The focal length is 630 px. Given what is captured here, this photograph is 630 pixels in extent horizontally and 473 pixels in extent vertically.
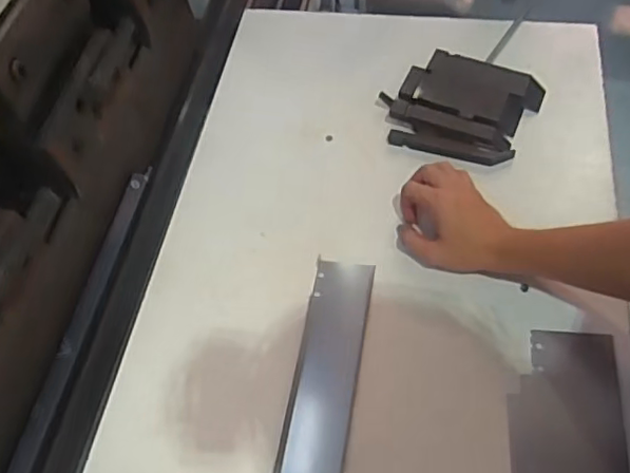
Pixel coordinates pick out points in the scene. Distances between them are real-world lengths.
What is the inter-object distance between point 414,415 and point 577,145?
37.3cm

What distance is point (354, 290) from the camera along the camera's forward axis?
2.179ft

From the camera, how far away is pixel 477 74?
0.771 m

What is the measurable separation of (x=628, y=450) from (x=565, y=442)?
55 mm

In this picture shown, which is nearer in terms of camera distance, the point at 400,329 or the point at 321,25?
the point at 400,329

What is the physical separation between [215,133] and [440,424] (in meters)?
0.458

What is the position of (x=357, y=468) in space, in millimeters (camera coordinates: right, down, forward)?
(38, 207, 568)

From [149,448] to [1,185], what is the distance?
0.901 feet

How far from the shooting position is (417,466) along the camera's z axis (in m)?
0.566

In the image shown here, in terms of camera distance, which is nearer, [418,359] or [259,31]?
[418,359]

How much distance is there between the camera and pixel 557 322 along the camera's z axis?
2.012 feet

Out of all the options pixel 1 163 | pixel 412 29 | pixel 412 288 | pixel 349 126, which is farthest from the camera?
pixel 412 29

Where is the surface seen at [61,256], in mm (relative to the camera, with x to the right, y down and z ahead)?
(-237, 18, 622)

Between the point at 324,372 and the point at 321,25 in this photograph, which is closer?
the point at 324,372

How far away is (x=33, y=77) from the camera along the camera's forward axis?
0.527 m

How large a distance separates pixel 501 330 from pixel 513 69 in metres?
0.356

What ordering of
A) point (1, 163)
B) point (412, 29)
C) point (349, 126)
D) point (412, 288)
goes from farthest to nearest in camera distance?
point (412, 29), point (349, 126), point (412, 288), point (1, 163)

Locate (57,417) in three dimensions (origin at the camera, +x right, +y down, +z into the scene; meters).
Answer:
(-0.228, 0.161, 0.593)

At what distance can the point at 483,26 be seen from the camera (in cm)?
86.6

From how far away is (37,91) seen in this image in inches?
21.09

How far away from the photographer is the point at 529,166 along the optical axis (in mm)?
714

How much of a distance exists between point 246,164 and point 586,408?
47.2cm

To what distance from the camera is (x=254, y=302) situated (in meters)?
0.680
